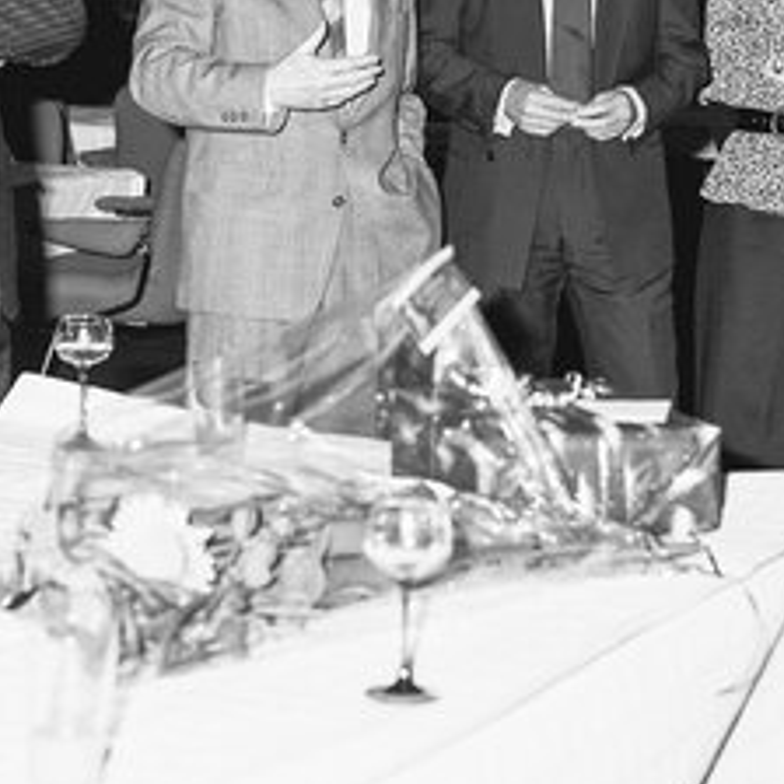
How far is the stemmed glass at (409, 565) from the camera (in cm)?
224.0
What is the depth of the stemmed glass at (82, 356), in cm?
337.2
